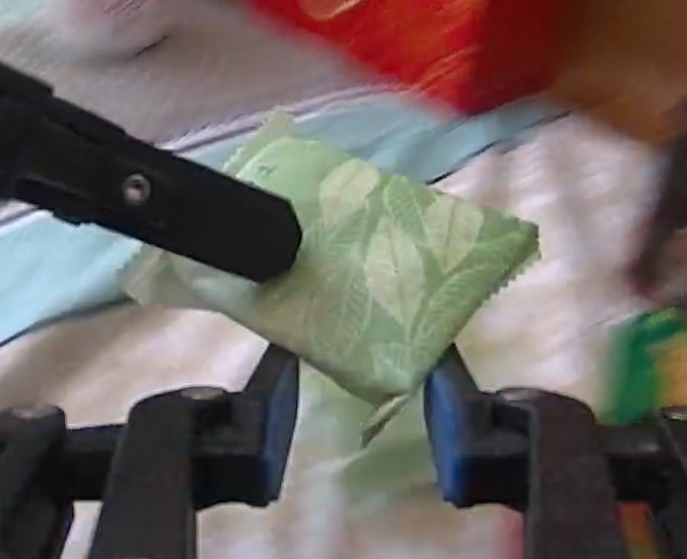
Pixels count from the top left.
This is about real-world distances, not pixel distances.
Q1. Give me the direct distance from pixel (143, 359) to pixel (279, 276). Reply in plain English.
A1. Around 12.5 cm, point to point.

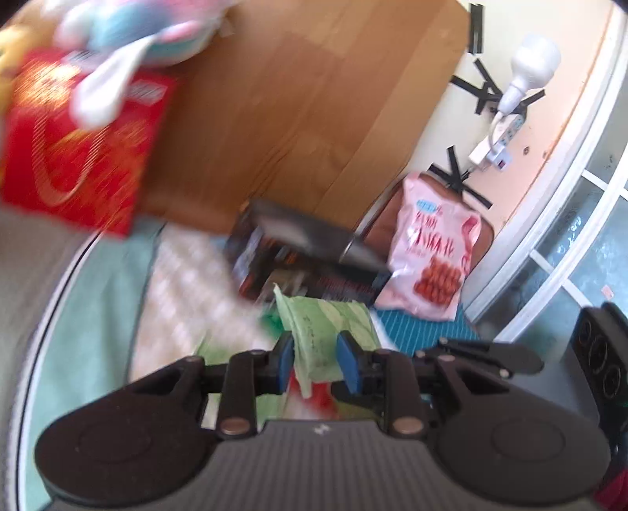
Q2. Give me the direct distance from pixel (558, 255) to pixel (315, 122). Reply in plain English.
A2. Around 64.6 cm, point to point.

